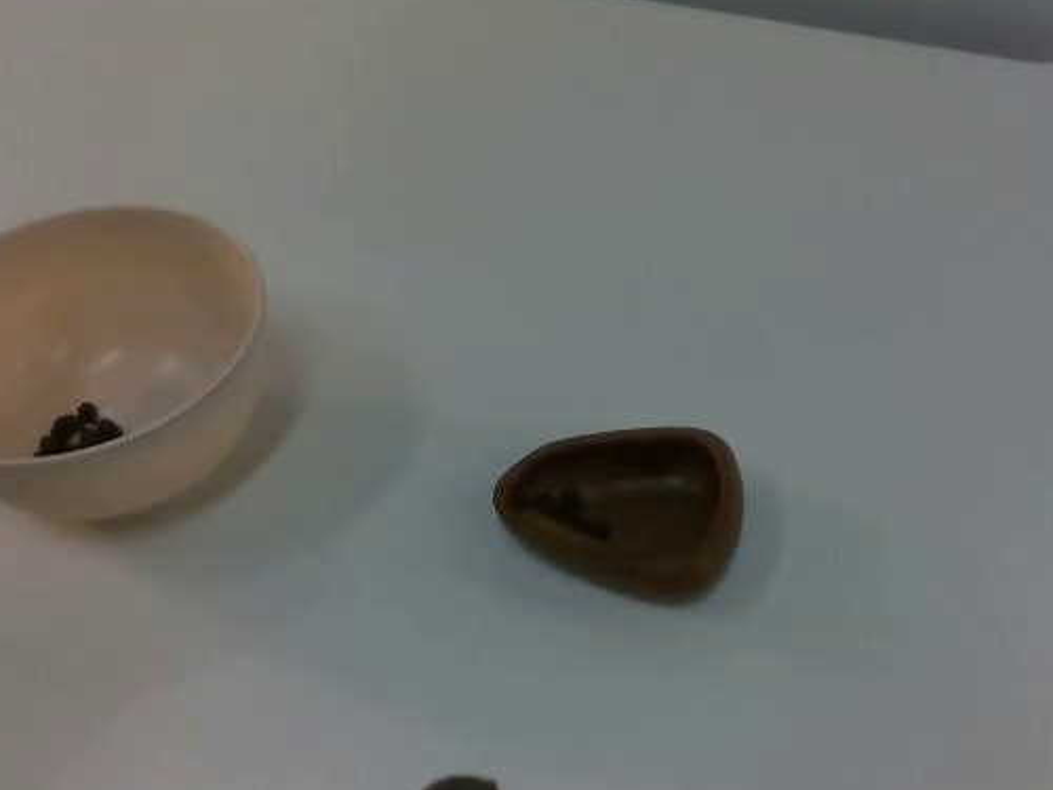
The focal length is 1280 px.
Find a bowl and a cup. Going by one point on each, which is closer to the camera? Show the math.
Bowl: at (76, 323), depth ≈ 56.0 cm
Cup: at (626, 504), depth ≈ 50.0 cm
Comparison: 50.0 < 56.0
Closer to the camera: cup
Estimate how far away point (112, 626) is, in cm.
48.5
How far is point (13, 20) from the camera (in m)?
0.790
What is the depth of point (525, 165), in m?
0.662
